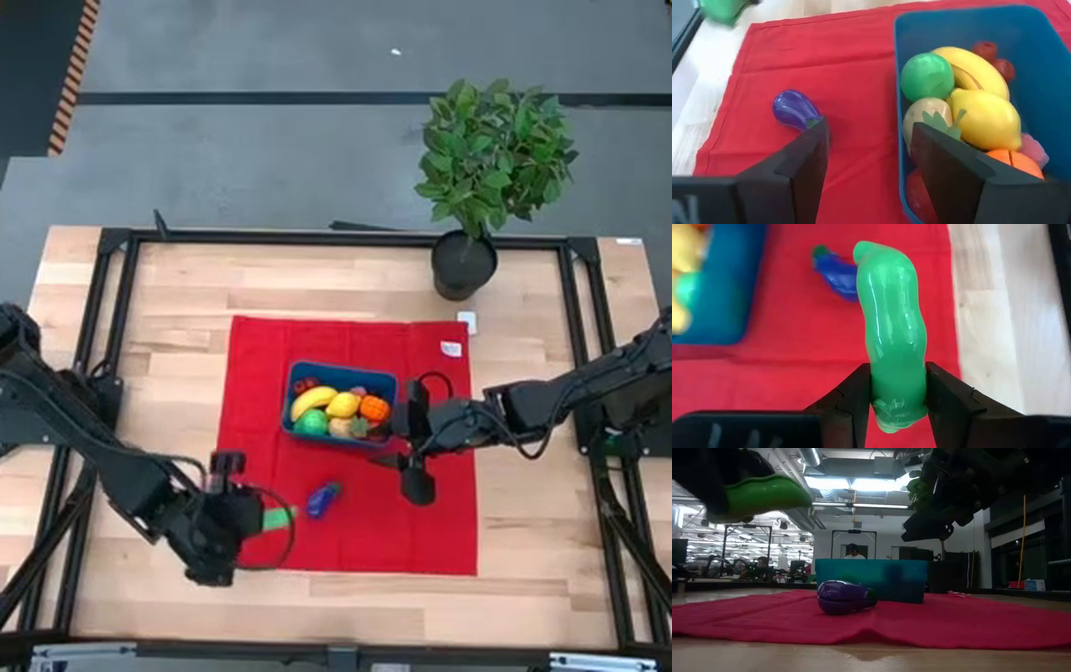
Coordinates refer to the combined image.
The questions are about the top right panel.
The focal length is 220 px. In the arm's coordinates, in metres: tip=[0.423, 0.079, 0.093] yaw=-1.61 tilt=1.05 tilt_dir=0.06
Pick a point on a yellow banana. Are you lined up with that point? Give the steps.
Yellow banana: at (969, 65)
Going straight down, the gripper lands at: (883, 194)
Error right in the picture ≈ 0.092 m
Error up in the picture ≈ 0.101 m
Picture right, in the arm's axes = (cos(yaw), sin(yaw)) = (cos(-1.61), sin(-1.61)) = (-0.039, -0.999)
Picture up, in the arm's axes = (-sin(yaw), cos(yaw)) = (0.999, -0.039)
Move = error right × picture right + error up × picture up = 0.092 × (-0.039, -0.999) + 0.101 × (0.999, -0.039) = (0.097, -0.096) m
New position = tip + move = (0.423, 0.079) + (0.097, -0.096) = (0.520, -0.017) m
Distance to move = √(0.097² + (-0.096)²) = 0.136 m
Lined up (within 0.02 m)? 0.136 ≥ 0.02, so no
